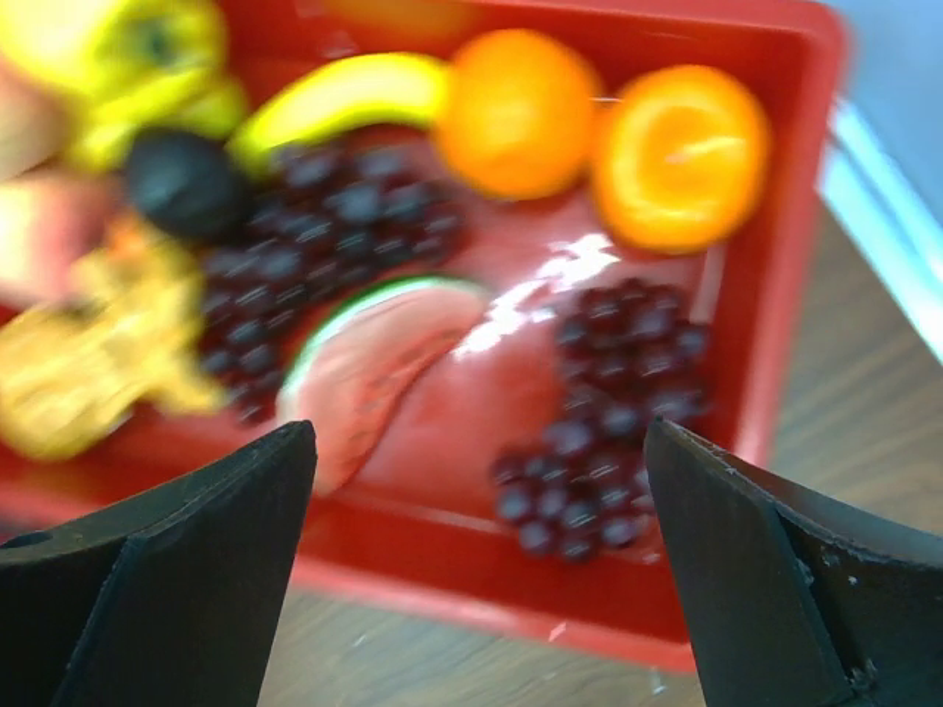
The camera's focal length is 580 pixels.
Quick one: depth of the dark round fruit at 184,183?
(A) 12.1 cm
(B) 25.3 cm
(B)
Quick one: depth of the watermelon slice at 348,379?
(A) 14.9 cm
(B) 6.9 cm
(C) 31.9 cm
(C)
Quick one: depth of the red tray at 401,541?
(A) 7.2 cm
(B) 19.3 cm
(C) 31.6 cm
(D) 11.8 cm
(C)
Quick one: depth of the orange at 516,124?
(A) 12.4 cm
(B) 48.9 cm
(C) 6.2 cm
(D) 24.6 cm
(D)
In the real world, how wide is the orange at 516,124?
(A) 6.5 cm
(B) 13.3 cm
(A)
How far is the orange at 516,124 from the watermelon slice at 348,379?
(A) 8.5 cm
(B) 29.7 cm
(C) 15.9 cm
(C)
